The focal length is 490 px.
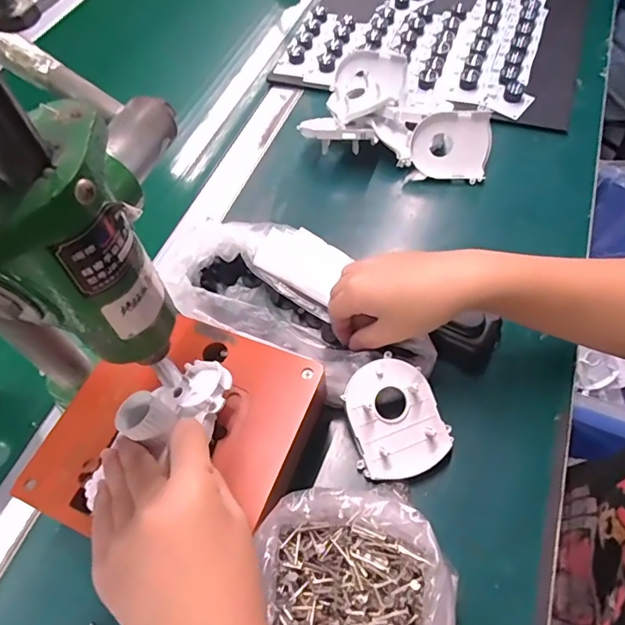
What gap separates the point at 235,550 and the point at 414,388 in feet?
0.58

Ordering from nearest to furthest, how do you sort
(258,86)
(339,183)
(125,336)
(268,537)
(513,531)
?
(125,336) → (268,537) → (513,531) → (339,183) → (258,86)

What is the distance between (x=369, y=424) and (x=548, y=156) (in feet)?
1.18

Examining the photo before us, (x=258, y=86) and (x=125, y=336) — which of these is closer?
(x=125, y=336)

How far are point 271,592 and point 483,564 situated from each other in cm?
14.7

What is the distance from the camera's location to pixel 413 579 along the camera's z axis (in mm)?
254

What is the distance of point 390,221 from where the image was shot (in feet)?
1.61

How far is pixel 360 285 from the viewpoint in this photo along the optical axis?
34.7 cm

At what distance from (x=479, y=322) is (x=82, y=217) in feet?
1.01

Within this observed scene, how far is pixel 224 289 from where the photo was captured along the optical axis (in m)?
0.45

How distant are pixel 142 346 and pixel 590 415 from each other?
19.62 inches

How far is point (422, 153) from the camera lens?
0.51 metres

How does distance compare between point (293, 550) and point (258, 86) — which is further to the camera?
point (258, 86)

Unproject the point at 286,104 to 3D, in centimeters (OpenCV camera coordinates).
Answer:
(-3.2, -25.4, 59.6)

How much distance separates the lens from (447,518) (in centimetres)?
33.8

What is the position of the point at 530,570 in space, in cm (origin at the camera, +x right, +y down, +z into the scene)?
(14.4, 17.1, 32.2)

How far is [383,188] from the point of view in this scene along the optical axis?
20.12 inches

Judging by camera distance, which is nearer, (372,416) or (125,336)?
(125,336)

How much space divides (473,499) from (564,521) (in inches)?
2.36

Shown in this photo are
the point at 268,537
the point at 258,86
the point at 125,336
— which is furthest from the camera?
the point at 258,86

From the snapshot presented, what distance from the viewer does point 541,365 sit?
40.4 cm

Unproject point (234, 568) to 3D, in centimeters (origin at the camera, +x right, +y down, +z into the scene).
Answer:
(-3.7, 12.0, 22.7)

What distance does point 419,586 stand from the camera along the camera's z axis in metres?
0.25
